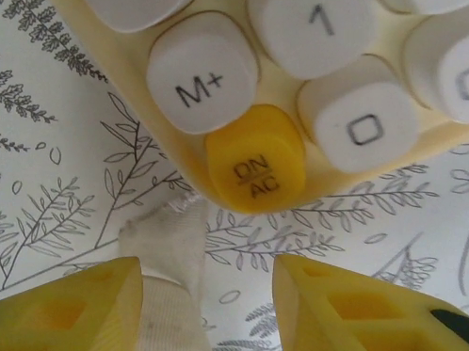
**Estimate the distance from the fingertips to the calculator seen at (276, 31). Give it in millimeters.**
Distance is 66 millimeters.

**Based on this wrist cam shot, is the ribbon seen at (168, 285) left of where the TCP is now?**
yes

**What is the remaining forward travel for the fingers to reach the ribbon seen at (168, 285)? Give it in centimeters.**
About 1.0 centimeters along the axis.

